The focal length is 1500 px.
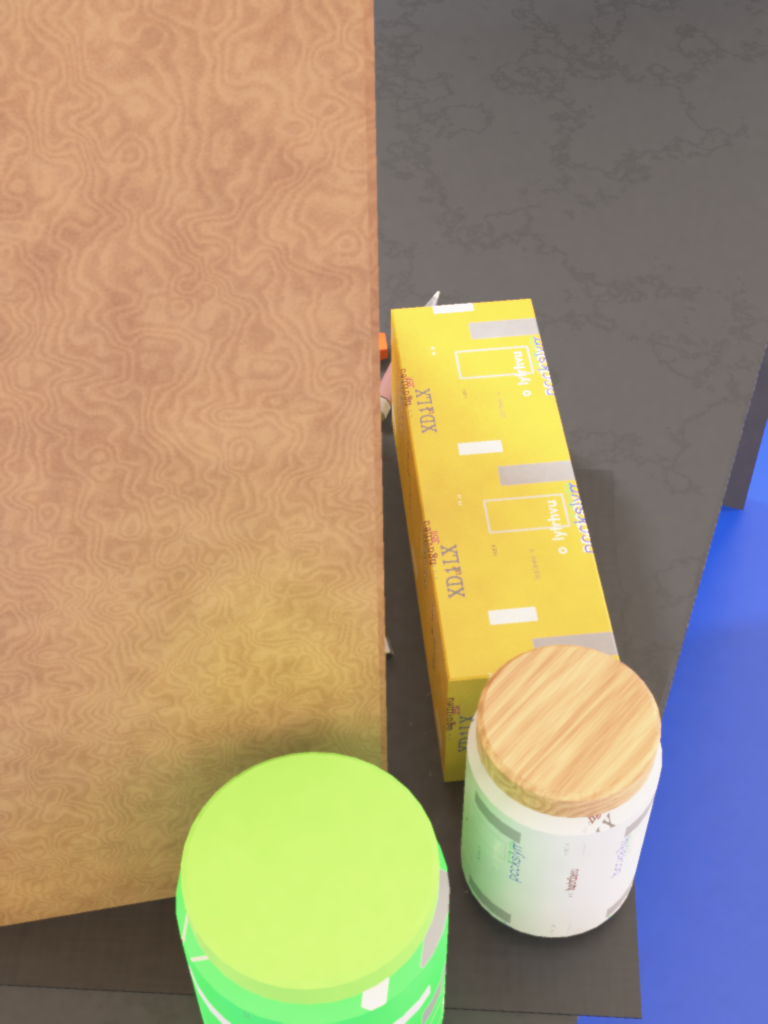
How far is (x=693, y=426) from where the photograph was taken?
0.728 metres

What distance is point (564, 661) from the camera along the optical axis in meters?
0.513

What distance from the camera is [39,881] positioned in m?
0.543

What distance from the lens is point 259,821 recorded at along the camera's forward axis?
1.532 ft

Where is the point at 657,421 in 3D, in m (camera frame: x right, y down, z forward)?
(0.134, -0.044, 0.731)

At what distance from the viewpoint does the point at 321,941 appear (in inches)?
17.36

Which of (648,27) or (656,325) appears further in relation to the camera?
(648,27)

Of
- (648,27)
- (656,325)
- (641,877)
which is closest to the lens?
(656,325)

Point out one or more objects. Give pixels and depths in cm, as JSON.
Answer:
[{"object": "jar", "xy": [558, 789], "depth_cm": 48.1}]

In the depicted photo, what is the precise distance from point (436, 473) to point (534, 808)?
0.167m

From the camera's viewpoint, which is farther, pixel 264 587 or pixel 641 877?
pixel 641 877

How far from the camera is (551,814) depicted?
489mm

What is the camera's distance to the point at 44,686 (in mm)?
454

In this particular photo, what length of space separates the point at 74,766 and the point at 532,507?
211 mm

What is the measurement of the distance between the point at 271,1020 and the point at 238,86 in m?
0.277

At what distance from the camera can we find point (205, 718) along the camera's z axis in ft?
1.583

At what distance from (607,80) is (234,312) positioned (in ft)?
2.058

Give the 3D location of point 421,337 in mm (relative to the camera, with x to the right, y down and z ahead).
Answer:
(17, -77, 662)
